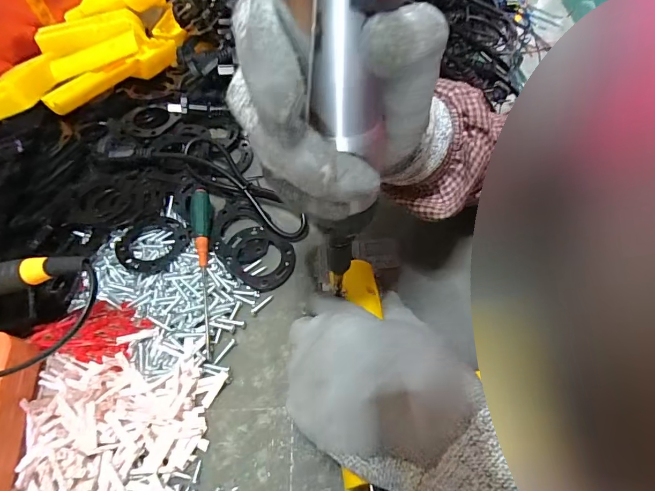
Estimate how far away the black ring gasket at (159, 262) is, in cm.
34.1
